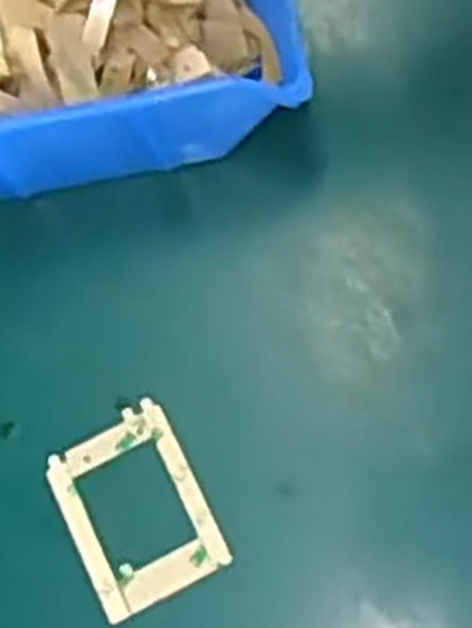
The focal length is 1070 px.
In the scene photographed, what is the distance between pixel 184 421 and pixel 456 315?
0.297 feet

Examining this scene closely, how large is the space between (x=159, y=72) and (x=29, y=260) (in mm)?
77

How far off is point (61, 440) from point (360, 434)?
91 millimetres

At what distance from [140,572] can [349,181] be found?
5.41 inches

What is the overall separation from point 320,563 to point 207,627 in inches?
1.47

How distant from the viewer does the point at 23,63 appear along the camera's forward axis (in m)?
0.311

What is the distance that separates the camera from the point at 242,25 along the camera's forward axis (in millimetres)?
328

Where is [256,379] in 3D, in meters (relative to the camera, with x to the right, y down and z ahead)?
(0.007, 0.020, 0.333)

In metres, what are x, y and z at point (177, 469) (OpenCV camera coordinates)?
(-0.017, 0.046, 0.328)

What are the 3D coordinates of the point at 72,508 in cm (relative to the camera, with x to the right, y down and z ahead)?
(-4.9, 5.8, 33.1)

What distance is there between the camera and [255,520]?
323mm

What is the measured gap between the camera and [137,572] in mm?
324

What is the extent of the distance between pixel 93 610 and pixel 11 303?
0.099 metres

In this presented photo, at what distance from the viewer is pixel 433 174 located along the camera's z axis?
0.344 m

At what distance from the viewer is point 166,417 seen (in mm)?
333

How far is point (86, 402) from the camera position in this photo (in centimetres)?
33.8

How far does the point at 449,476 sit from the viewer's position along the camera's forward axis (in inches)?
12.57

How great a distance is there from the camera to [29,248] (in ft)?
1.157
